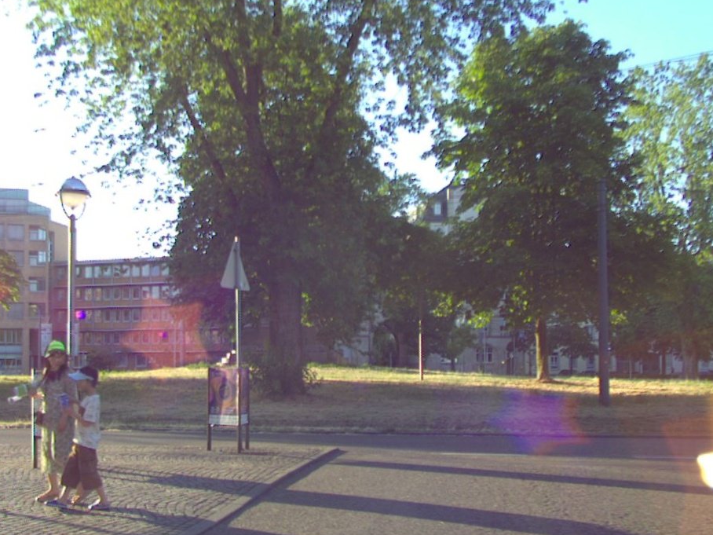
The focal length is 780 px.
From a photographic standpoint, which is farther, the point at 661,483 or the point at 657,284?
the point at 657,284

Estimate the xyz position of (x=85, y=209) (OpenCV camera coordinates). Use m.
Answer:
(-3.65, -0.78, 10.29)

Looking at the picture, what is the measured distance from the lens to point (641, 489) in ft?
28.6

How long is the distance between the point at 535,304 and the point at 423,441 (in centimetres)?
1592

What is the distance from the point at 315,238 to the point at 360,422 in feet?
17.9

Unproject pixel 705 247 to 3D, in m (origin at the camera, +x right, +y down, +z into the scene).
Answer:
(23.88, -1.19, 58.76)

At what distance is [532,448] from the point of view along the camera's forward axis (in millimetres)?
14223

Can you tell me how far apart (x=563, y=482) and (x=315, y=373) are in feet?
51.8

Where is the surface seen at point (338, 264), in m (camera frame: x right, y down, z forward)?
(-0.55, -0.08, 22.89)

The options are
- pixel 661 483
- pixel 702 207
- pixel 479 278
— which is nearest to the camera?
pixel 661 483

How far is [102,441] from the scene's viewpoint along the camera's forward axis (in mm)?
6982

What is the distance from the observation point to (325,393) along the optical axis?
28.2m

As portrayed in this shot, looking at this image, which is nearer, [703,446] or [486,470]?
[486,470]

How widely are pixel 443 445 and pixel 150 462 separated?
5968mm

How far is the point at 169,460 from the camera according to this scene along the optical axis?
10436mm

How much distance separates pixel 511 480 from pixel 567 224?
886 inches

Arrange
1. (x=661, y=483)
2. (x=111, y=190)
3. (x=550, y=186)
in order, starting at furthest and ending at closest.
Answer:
(x=550, y=186), (x=111, y=190), (x=661, y=483)

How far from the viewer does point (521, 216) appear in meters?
29.4

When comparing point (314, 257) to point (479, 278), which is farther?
point (479, 278)

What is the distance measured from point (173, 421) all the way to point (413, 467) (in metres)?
12.0

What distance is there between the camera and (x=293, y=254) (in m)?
21.6

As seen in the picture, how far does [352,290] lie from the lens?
22.9m

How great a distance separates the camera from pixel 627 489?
8608mm
